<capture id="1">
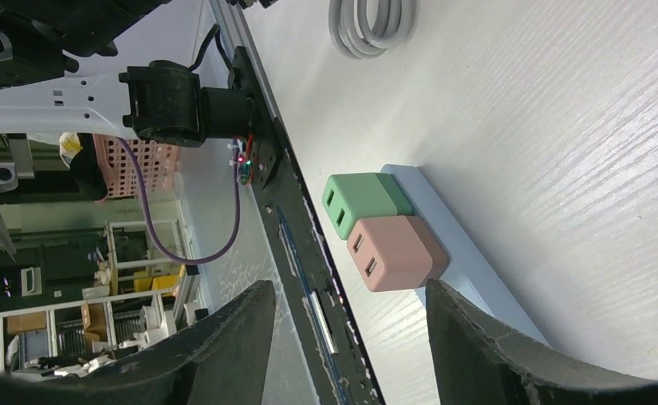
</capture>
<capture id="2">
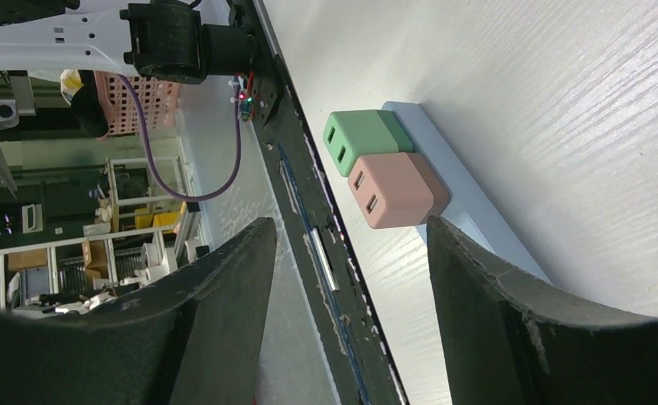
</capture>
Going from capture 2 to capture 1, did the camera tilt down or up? up
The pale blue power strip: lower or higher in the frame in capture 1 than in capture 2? lower
